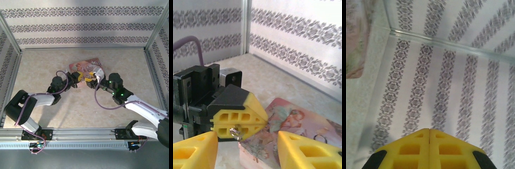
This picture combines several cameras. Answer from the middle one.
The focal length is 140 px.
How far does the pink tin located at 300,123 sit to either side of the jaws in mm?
Right: 121 mm
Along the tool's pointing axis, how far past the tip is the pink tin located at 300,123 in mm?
174 mm
